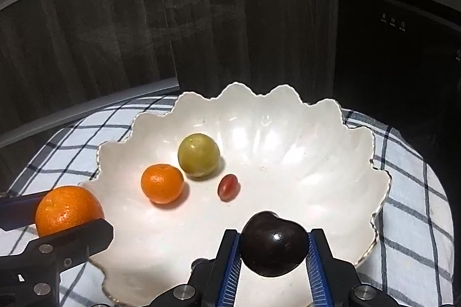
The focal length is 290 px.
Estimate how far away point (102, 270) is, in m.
0.180
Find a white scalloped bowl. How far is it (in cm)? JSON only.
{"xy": [301, 165], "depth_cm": 31.8}
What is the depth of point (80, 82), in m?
0.559
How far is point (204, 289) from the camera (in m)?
0.083
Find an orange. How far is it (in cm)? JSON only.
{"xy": [66, 206], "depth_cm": 12.6}
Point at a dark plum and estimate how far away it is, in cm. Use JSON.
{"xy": [272, 246], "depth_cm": 10.8}
